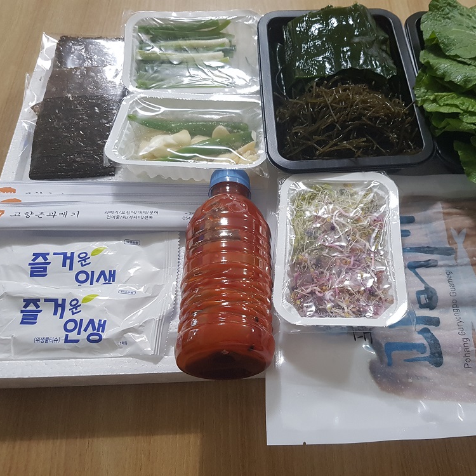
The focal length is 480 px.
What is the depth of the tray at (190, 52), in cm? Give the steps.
Edges: (123, 50), (257, 52)
Actual size: about 13.8 cm
Apparent size = sqrt((257 - 123)^2 + (52 - 50)^2) = 134 px
Depth = focal length * actual size / apparent size = 480 * 13.8 / 134 = 49.4 cm
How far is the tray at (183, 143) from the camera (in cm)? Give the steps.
Edges: (105, 141), (265, 147)
Actual size: about 14.9 cm
Apparent size = sqrt((265 - 105)^2 + (147 - 141)^2) = 160 px
Depth = focal length * actual size / apparent size = 480 * 14.9 / 160 = 44.7 cm
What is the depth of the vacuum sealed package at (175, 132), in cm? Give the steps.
Edges: (105, 144), (265, 148)
Actual size: about 15.0 cm
Apparent size = sqrt((265 - 105)^2 + (148 - 144)^2) = 160 px
Depth = focal length * actual size / apparent size = 480 * 15.0 / 160 = 45.0 cm
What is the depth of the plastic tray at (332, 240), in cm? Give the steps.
Edges: (340, 173), (340, 327)
Actual size: about 12.6 cm
Apparent size = 327 - 173 = 154 px
Depth = focal length * actual size / apparent size = 480 * 12.6 / 154 = 39.3 cm
